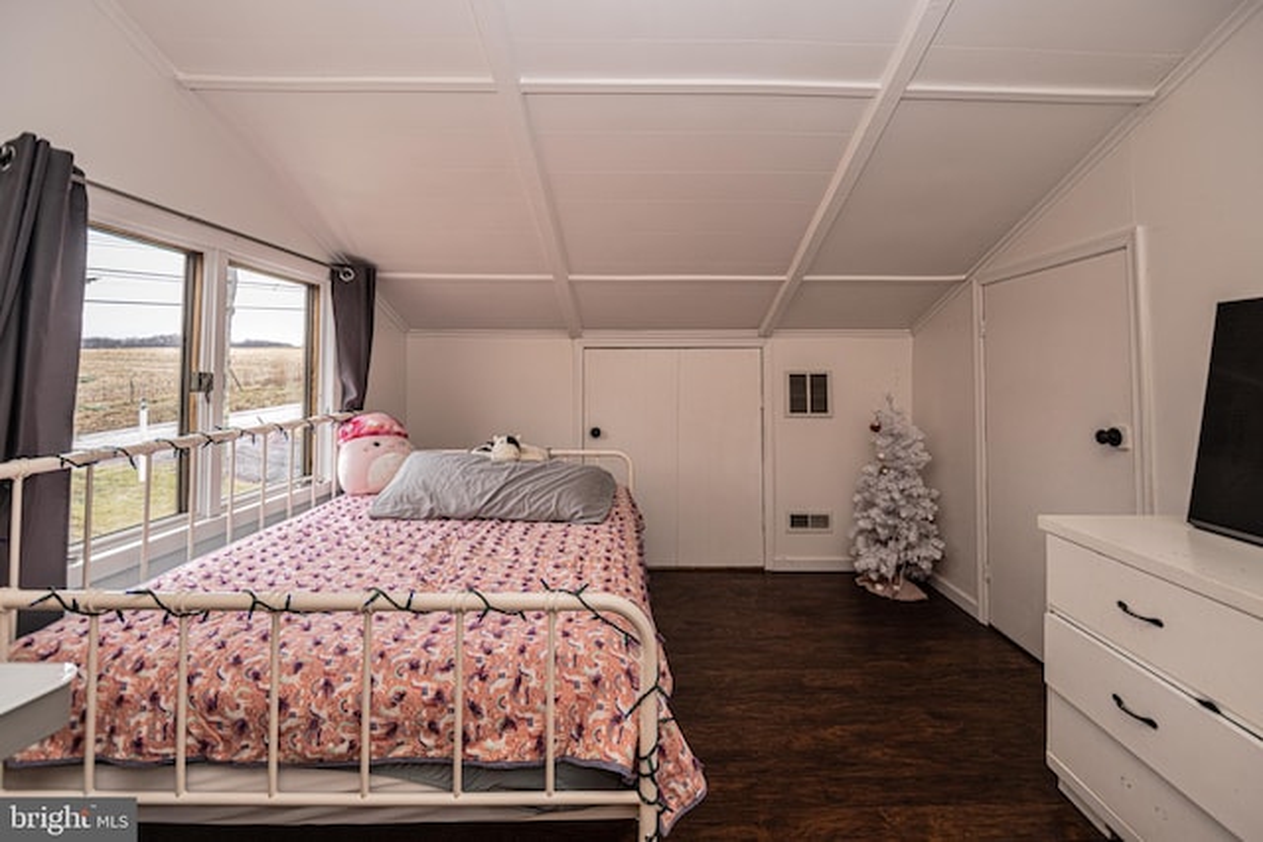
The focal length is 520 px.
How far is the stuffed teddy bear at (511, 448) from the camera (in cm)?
266.4
